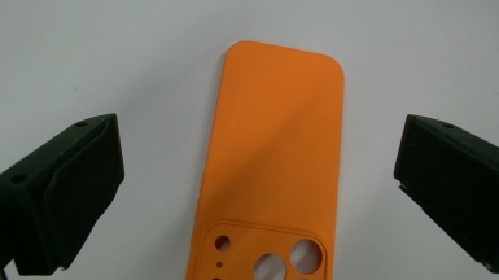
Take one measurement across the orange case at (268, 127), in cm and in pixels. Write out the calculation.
Real span ≈ 12.1 cm
Endpoints: (260, 255), (274, 45)
Span in pixels = √((274 - 260)² + (255 - 45)²) = 210 px
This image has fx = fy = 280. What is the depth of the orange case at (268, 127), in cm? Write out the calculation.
Distance from the camera = focal length · real span / span in pixels = 280 · 12.1 / 210 = 16.1 cm
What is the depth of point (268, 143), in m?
0.160
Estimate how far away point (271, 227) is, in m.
0.147
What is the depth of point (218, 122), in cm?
16.0
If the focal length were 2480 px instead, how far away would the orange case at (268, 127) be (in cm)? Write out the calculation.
Distance from the camera = focal length · real span / span in pixels = 2480 · 12.1 / 210 = 142.9 cm
